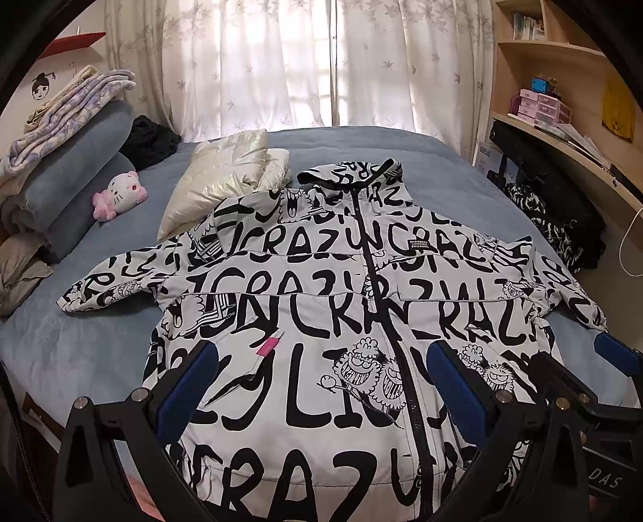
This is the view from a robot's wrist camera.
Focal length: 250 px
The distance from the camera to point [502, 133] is 816 millimetres.
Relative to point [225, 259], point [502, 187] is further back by 499 millimetres.
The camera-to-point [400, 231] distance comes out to 498 millimetres.
